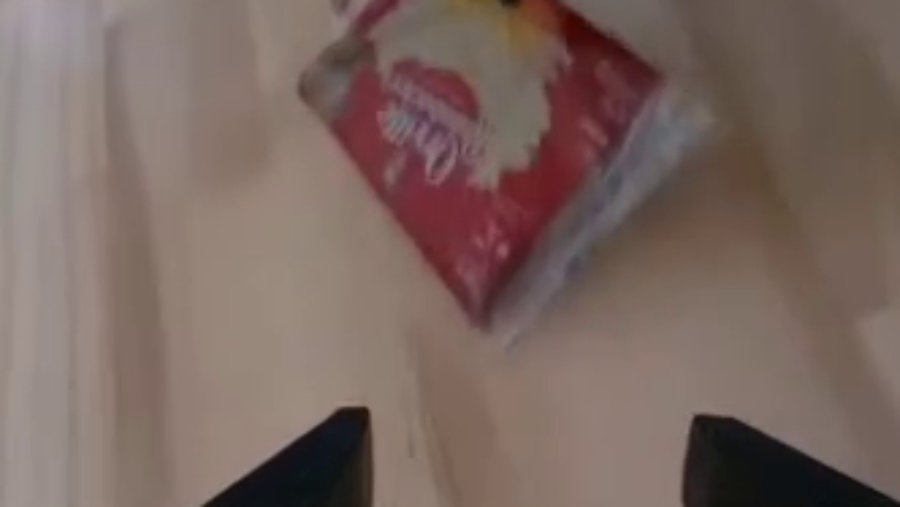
What's the straight-line gap from fingertip to the popcorn bag @ (x=508, y=123)? Use cm. No need to be exact.
21 cm away.
